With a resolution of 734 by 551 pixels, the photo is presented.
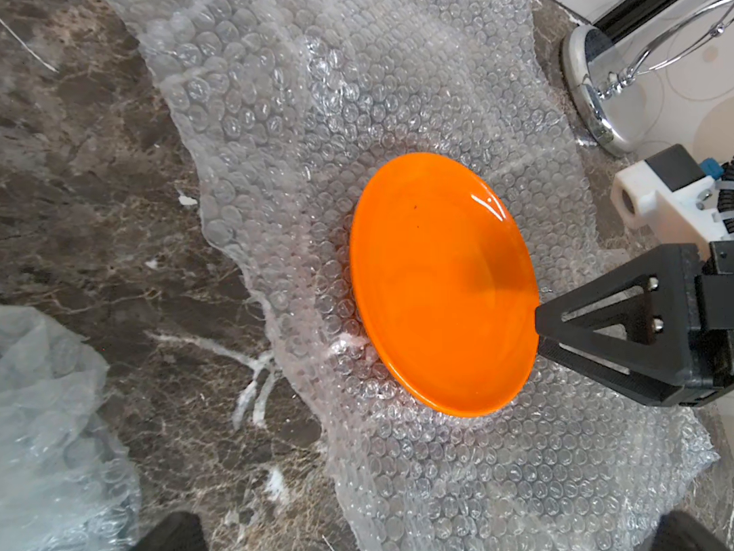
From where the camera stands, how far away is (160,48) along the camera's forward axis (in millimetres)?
224

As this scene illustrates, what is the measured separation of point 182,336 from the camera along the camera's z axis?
0.643 feet

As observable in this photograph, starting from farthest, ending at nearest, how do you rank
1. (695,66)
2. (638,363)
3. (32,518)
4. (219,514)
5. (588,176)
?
(695,66), (588,176), (638,363), (219,514), (32,518)

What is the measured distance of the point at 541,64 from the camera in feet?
1.469

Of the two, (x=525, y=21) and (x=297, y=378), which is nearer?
(x=297, y=378)

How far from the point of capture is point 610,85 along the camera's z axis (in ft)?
1.583

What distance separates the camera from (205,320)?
202 millimetres

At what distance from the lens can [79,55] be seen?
0.669 feet

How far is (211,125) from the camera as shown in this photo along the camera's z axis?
0.749 feet

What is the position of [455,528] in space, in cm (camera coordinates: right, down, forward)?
(4.9, 12.9, 24.1)

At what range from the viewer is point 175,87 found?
22.3 cm

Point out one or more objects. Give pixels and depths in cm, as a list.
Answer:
- open bubble wrap sheet [343,84]: 28.3 cm
- orange plate [441,290]: 27.9 cm

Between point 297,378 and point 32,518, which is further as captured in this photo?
point 297,378

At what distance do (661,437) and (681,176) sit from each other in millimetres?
256

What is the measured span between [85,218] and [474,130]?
0.863ft

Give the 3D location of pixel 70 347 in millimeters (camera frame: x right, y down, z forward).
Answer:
(-87, 20, 148)

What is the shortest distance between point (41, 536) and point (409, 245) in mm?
197

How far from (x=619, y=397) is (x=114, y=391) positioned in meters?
0.367
